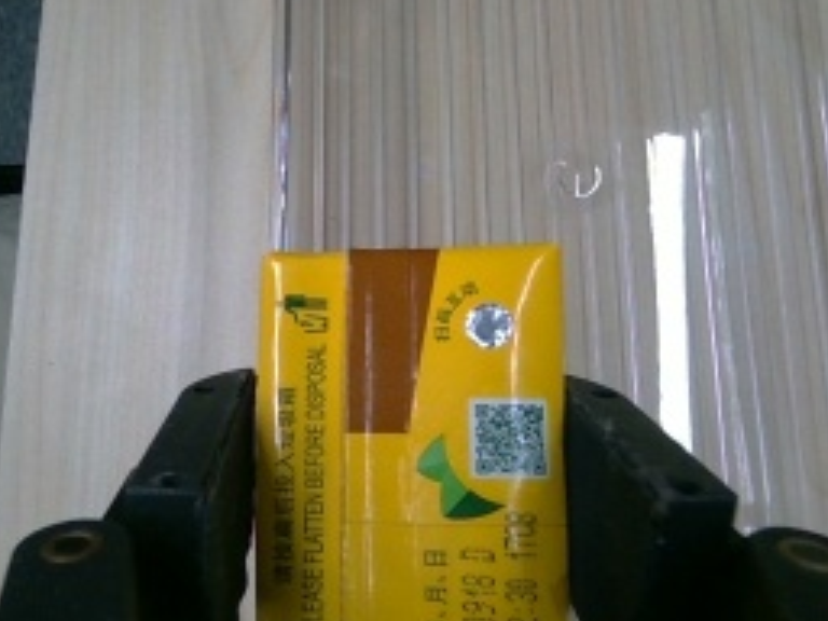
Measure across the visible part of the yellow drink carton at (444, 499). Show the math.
Physical size ≈ 3.2 cm
Edge pixels: (257, 499), (564, 499)
Size in pixels = 564 − 257 = 307 px
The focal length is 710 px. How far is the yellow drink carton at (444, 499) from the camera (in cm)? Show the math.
Depth = focal length × physical size / size in pixels = 710 × 3.2 / 307 = 7.4 cm
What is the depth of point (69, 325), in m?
0.214
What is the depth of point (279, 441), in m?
0.075
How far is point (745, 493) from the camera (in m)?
0.195
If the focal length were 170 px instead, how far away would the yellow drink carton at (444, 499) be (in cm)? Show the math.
Depth = focal length × physical size / size in pixels = 170 × 3.2 / 307 = 1.8 cm
